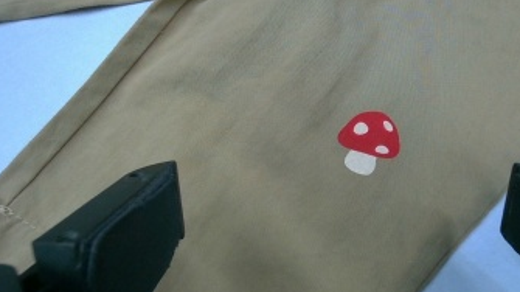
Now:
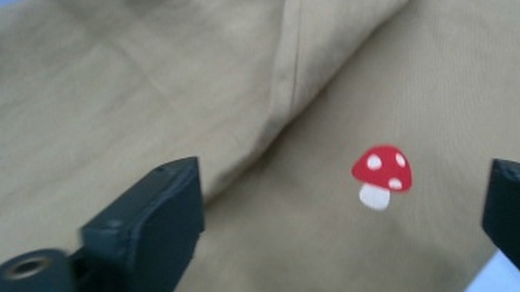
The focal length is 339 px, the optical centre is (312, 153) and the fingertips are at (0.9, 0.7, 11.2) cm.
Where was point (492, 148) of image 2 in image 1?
[484, 114]
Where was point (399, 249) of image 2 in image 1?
[385, 213]
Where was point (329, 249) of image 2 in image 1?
[312, 214]
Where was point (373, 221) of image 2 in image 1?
[358, 186]
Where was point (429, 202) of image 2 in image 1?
[417, 168]
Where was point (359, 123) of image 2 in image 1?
[346, 90]
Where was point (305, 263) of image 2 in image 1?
[286, 227]
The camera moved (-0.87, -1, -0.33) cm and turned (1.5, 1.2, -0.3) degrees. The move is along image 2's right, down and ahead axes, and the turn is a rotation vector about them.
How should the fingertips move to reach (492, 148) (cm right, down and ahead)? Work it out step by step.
In image 1: (484, 114)
Lens distortion: small
Without the rotation = (484, 114) rotated by (-1.5, -1.2, 0.3) degrees = (475, 124)
Parallax in y = 124 - 148 = -24 px
Pixels from centre = 124 - 153 = -29 px
Depth = (focal length * move down - pixels from centre * move ahead) / parallax = (339 * (-1) - (-29) * (-0.33)) / (-24) = (-339 - 9.57) / (-24) = -348.57 / (-24) = 14.5 cm
Right of the camera = (x - centre x) * depth / focal length = (492 - 312) * 14.5 / 339 = 7.7 cm
Down from the camera = (y - centre y) * depth / focal length = (148 - 153) * 14.5 / 339 = -0.2 cm
From the fingertips = (right, down, depth) - fingertips = (7.7, -0.2, 14.5) - (0.9, 0.7, 11.2) = (6.8, -0.9, 3.3) cm
Would closing now pinch that exact spot? no
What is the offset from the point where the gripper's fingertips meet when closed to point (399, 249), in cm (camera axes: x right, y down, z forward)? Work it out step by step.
In image 1: (385, 213)
Lens distortion: small
Without the rotation = (385, 213) rotated by (-1.5, -1.2, 0.3) degrees = (378, 222)
Parallax in y = 222 - 249 = -27 px
Pixels from centre = 222 - 153 = 69 px
Depth = (focal length * move down - pixels from centre * move ahead) / parallax = (339 * (-1) - 69 * (-0.33)) / (-27) = (-339 - (-22.77)) / (-27) = -316.23 / (-27) = 11.7 cm
Right of the camera = (x - centre x) * depth / focal length = (399 - 312) * 11.7 / 339 = 3.0 cm
Down from the camera = (y - centre y) * depth / focal length = (249 - 153) * 11.7 / 339 = 3.3 cm
From the fingertips = (right, down, depth) - fingertips = (3.0, 3.3, 11.7) - (0.9, 0.7, 11.2) = (2.1, 2.6, 0.5) cm
Would closing now pinch that exact spot? no
